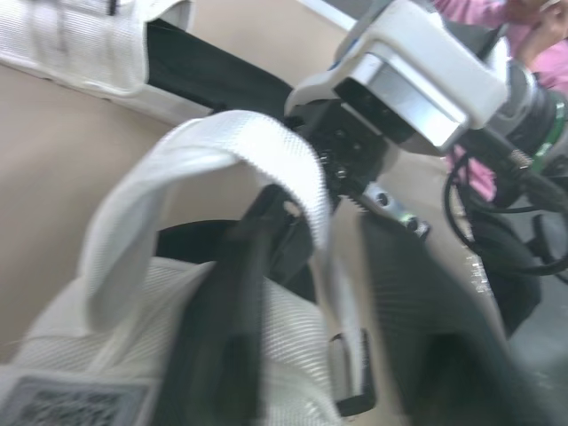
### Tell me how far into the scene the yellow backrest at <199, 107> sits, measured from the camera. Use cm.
no yellow backrest visible

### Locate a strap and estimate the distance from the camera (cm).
<222, 142>, 7.0 centimetres

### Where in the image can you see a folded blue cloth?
folded blue cloth not found

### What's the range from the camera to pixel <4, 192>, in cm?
15.2

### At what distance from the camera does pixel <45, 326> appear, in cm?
9.2

